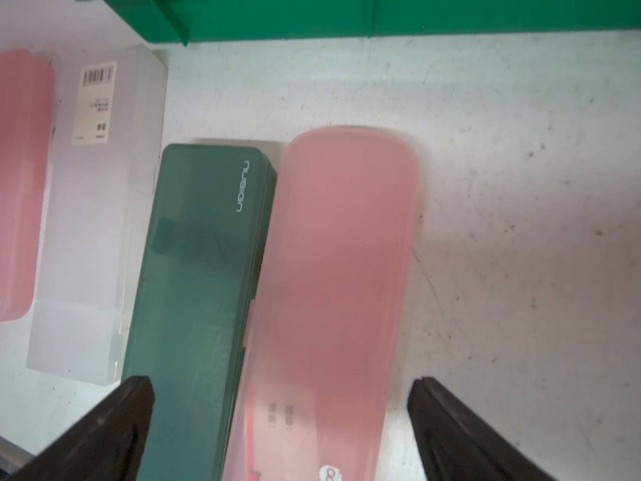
What is the forward (approach-axis) distance from the jaw tips to the wide frosted pink case at x=327, y=306? Answer in cm. Just the number.
=> 5.2
Side of the wide frosted pink case at x=327, y=306 with respect to the end effector: left or right?
=> right
